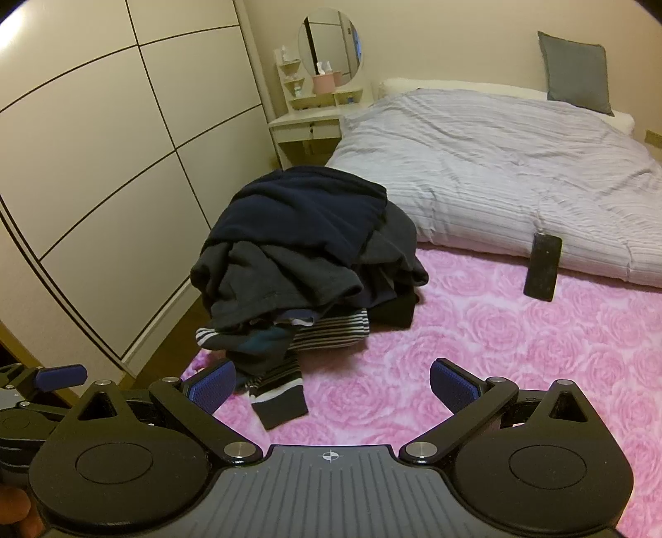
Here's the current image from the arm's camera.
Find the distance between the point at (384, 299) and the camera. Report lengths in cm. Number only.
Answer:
59.2
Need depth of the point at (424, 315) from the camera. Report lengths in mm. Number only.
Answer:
648
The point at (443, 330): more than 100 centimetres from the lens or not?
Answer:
No
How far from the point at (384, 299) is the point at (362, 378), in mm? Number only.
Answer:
160
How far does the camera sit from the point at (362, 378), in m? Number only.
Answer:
0.567
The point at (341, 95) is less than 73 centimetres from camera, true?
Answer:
No
